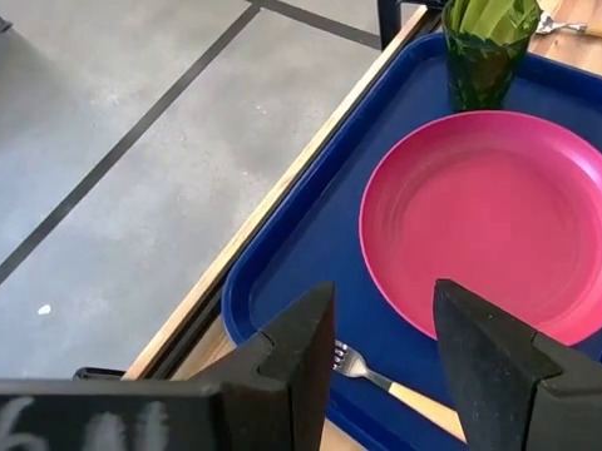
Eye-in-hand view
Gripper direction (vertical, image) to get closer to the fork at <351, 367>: down.
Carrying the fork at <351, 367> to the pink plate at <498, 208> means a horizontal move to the right in the frame.
